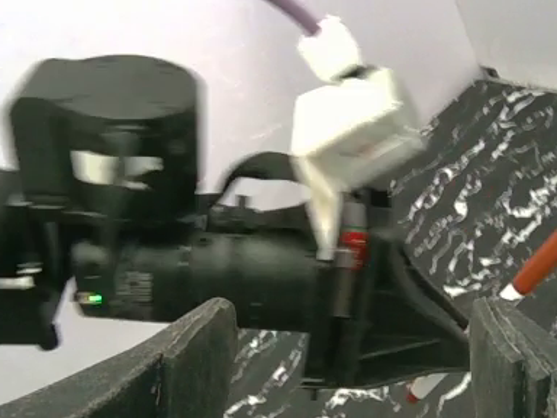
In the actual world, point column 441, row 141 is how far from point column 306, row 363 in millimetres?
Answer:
Roughly 624 mm in a straight line.
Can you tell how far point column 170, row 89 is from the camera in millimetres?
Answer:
263 mm.
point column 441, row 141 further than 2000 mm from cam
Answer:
No
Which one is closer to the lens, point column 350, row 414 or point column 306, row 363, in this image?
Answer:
Point column 306, row 363 sits closer.
